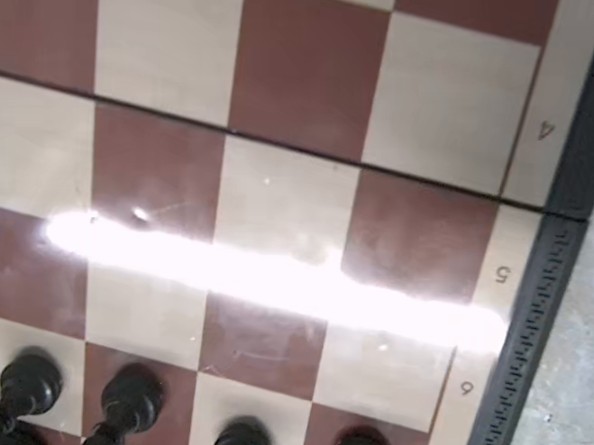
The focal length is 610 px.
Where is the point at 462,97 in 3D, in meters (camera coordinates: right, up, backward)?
(0.036, 0.025, -0.125)

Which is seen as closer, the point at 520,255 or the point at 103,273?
the point at 520,255

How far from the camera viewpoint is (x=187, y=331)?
161mm

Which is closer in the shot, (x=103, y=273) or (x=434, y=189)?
(x=434, y=189)

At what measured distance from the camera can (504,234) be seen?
0.438 ft

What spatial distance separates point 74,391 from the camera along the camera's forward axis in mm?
176

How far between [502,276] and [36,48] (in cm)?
11.6

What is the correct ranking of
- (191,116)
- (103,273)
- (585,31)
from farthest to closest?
1. (103,273)
2. (191,116)
3. (585,31)

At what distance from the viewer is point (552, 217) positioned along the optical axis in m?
0.130

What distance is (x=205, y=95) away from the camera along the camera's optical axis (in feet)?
0.451

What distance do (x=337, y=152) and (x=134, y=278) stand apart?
0.201ft

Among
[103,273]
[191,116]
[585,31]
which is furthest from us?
[103,273]

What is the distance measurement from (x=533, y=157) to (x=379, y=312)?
0.050m

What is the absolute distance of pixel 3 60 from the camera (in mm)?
145

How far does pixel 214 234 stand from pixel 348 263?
0.107ft

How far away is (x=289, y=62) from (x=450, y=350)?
7.4cm

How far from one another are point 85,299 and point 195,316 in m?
0.029

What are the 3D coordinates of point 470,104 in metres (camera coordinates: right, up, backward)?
(0.037, 0.023, -0.126)

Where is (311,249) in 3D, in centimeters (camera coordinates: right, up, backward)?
(0.5, -0.6, -14.5)

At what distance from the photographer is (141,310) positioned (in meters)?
0.162

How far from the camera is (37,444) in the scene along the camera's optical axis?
18.5 centimetres

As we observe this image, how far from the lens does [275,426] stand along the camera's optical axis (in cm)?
16.7
